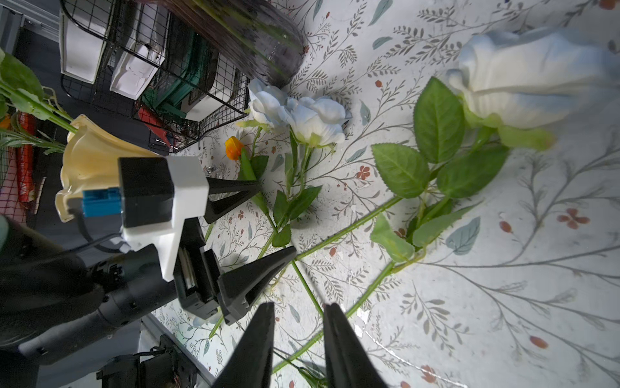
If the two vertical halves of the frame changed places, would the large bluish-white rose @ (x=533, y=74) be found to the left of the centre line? yes
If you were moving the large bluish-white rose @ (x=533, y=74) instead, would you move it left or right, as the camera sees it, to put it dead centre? left
